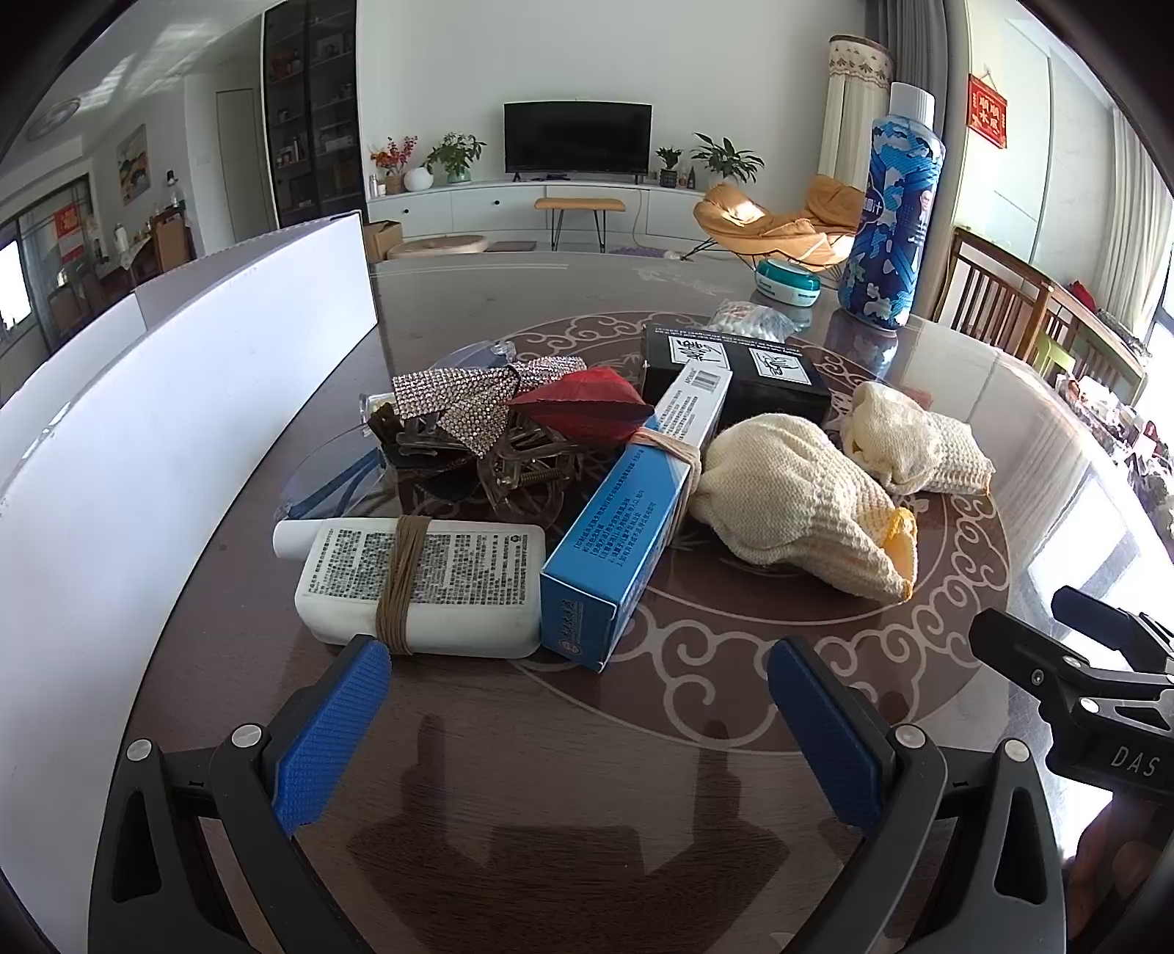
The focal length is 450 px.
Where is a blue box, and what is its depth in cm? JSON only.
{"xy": [596, 574], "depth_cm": 10.3}
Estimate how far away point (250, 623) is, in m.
0.131
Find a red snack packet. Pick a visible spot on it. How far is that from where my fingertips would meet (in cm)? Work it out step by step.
Where the fingertips would meet: at (574, 627), depth ≈ 13.1 cm
Red snack packet: at (593, 405), depth ≈ 12.4 cm
Forward = object depth - fingertip depth = 12.4 - 13.1 = -0.7 cm
Right of the fingertips ≈ 0.5 cm
Down from the fingertips ≈ -6.4 cm
Straight-line distance = sqrt(forward^2 + right^2 + down^2) = sqrt((-0.7)^2 + 0.5^2 + (-6.4)^2) = 6.5 cm
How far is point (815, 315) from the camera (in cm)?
35.2
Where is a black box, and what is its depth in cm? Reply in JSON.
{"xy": [776, 379], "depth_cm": 19.4}
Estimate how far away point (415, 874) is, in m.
0.083
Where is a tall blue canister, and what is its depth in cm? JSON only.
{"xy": [882, 266], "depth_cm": 30.6}
